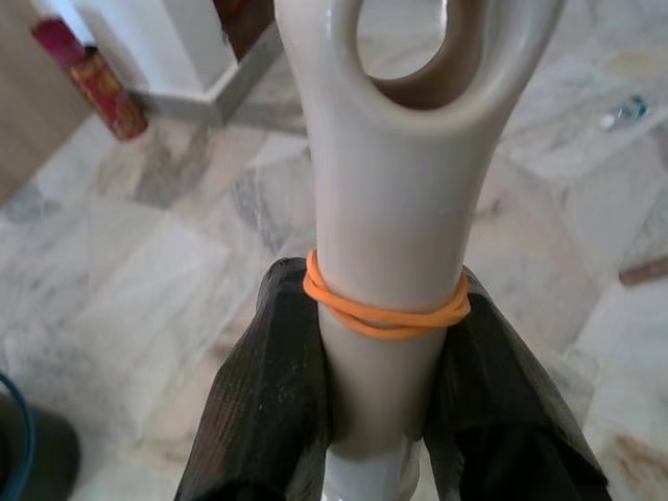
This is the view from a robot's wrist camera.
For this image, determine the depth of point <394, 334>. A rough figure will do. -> approximately 6 cm
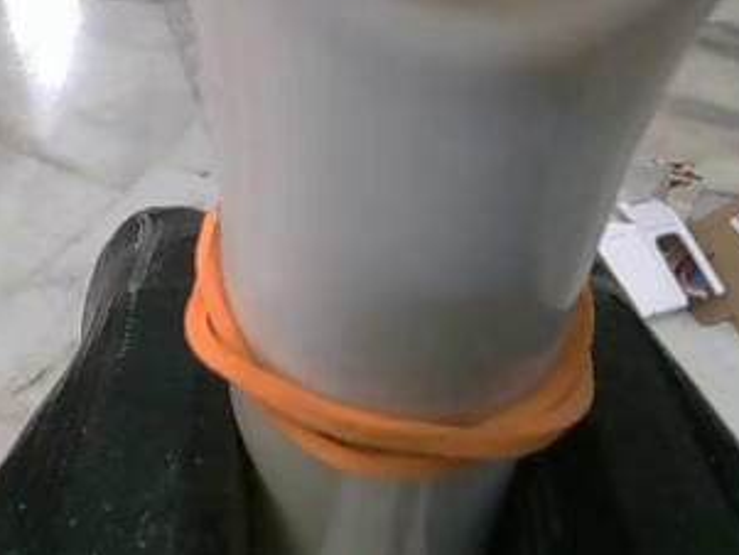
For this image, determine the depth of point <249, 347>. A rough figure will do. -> approximately 6 cm
